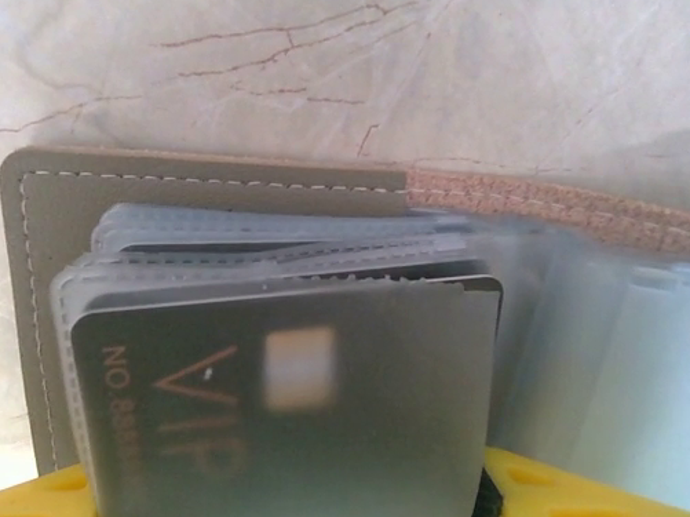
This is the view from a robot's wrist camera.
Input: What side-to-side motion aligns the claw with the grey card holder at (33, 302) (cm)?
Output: 4.2 cm left
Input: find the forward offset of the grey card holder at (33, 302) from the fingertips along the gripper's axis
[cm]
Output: 0.8 cm
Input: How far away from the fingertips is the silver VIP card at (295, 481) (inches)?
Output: 1.1 in
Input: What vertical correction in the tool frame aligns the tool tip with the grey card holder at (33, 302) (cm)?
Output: 3.0 cm up
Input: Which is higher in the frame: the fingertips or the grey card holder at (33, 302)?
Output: the grey card holder at (33, 302)
